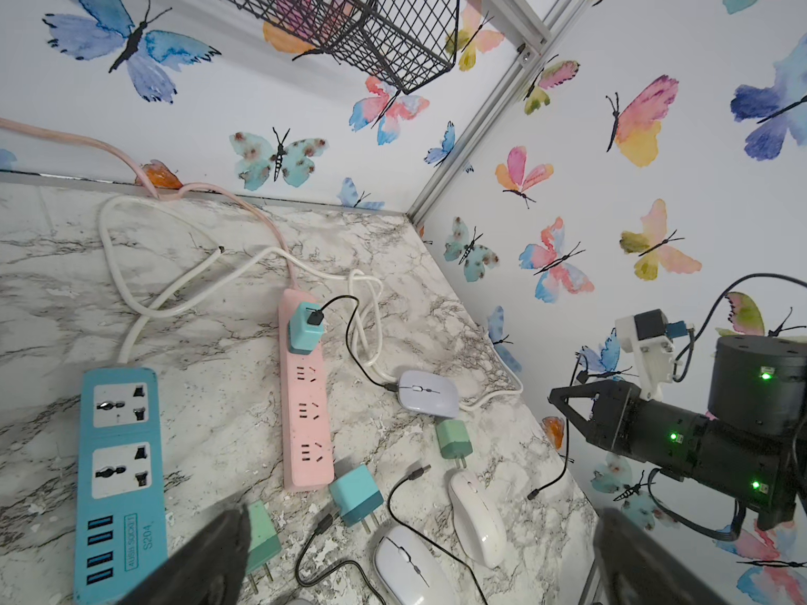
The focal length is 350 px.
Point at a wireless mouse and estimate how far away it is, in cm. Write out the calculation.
Pixel: (408, 569)
Opposite edges: (395, 597), (440, 567)
Apparent span = sqrt((440 - 395)^2 + (597 - 567)^2) = 54 px
Physical span ≈ 5.6 cm
Depth = focal length * physical span / apparent span = 350 * 5.6 / 54 = 36.3 cm
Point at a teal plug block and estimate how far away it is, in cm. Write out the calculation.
Pixel: (303, 334)
Opposite edges: (304, 302), (307, 354)
Apparent span = sqrt((307 - 304)^2 + (354 - 302)^2) = 52 px
Physical span ≈ 5.6 cm
Depth = focal length * physical span / apparent span = 350 * 5.6 / 52 = 37.7 cm
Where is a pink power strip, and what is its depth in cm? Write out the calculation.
Pixel: (303, 369)
Opposite edges: (281, 390), (325, 388)
Apparent span = sqrt((325 - 281)^2 + (390 - 388)^2) = 44 px
Physical span ≈ 4.7 cm
Depth = focal length * physical span / apparent span = 350 * 4.7 / 44 = 37.4 cm
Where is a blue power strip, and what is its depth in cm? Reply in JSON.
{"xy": [121, 549], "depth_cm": 24.3}
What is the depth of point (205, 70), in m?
0.403
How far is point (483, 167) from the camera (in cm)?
76.5
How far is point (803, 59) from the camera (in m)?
0.460
